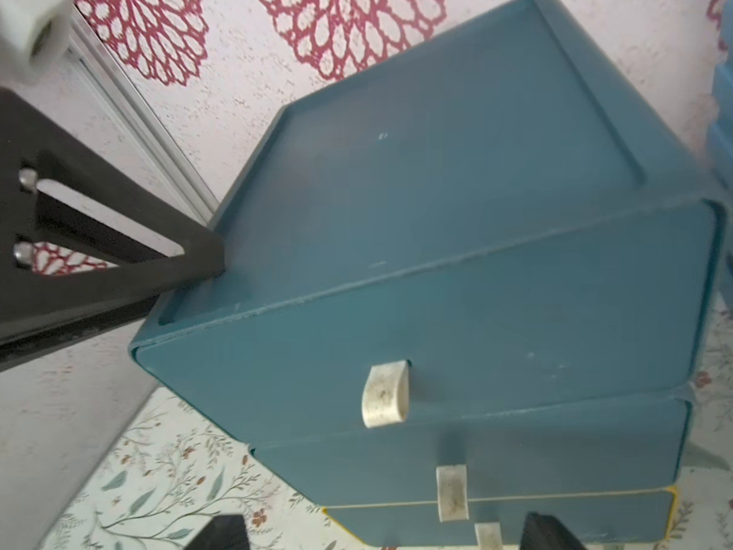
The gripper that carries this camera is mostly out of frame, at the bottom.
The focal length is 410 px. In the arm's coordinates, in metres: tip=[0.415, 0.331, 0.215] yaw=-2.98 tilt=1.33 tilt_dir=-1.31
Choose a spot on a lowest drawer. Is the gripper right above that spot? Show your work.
Lowest drawer: pixel (605, 520)
Spot straight below the gripper: below the picture
Error right in the picture ≈ 0.062 m
Error up in the picture ≈ 0.054 m
Picture right, in the arm's axes = (cos(yaw), sin(yaw)) = (cos(-2.98), sin(-2.98)) = (-0.987, -0.161)
Picture up, in the arm's axes = (-sin(yaw), cos(yaw)) = (0.161, -0.987)
Move = error right × picture right + error up × picture up = 0.062 × (-0.987, -0.161) + 0.054 × (0.161, -0.987) = (-0.052, -0.063) m
Target = tip + move = (0.415, 0.331) + (-0.052, -0.063) = (0.363, 0.268) m
Length of the move = √((-0.052)² + (-0.063)²) = 0.082 m
Lined up (within 0.02 m)? 0.082 ≥ 0.02, so no
